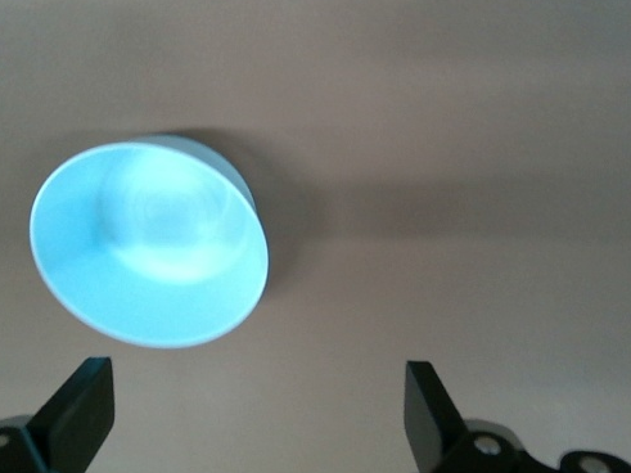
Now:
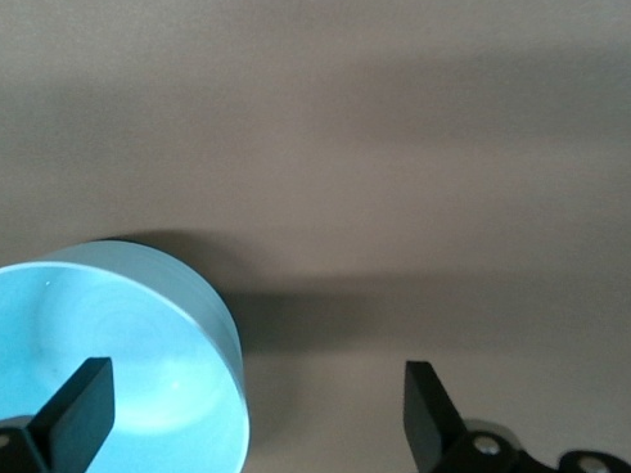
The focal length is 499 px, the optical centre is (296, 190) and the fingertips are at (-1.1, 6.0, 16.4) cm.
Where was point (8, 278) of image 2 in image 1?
[87, 162]
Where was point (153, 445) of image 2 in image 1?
[184, 292]
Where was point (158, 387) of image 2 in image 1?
[193, 248]
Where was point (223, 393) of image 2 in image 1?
[243, 251]
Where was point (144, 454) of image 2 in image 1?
[181, 297]
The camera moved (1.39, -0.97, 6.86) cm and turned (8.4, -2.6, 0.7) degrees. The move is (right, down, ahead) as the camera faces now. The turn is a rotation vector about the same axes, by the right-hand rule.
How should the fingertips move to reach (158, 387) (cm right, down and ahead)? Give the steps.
In image 1: (193, 248)
Lens distortion: small
Corrected for the turn = (193, 248) rotated by (-8.4, 2.6, -0.7) degrees = (215, 324)
Shift in y = 324 - 387 = -63 px
Pixels from centre = 324 - 190 = 134 px
Depth = (focal length * move down - pixels from centre * move ahead) / shift = (499 * (-0.97) - 134 * 6.86) / (-63) = (-484.03 - 919.24) / (-63) = -1403.27 / (-63) = 22.3 cm
Right of the camera = (x - centre x) * depth / focal length = (158 - 296) * 22.3 / 499 = -6.2 cm
Down from the camera = (y - centre y) * depth / focal length = (387 - 190) * 22.3 / 499 = 8.8 cm
From the fingertips = (right, down, depth) - fingertips = (-6.2, 8.8, 22.3) - (-1.1, 6.0, 16.4) = (-5.1, 2.8, 5.9) cm
Between the fingers? no
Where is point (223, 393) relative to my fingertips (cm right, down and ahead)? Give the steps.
In image 1: (243, 251)
Lens distortion: small
Corrected for the turn = (243, 251) rotated by (-8.4, 2.6, -0.7) degrees = (266, 327)
Shift in y = 327 - 393 = -66 px
Pixels from centre = 327 - 190 = 137 px
Depth = (focal length * move down - pixels from centre * move ahead) / shift = (499 * (-0.97) - 137 * 6.86) / (-66) = (-484.03 - 939.82) / (-66) = -1423.85 / (-66) = 21.6 cm
Right of the camera = (x - centre x) * depth / focal length = (223 - 296) * 21.6 / 499 = -3.2 cm
Down from the camera = (y - centre y) * depth / focal length = (393 - 190) * 21.6 / 499 = 8.8 cm
From the fingertips = (right, down, depth) - fingertips = (-3.2, 8.8, 21.6) - (-1.1, 6.0, 16.4) = (-2.1, 2.8, 5.2) cm
Between the fingers? no
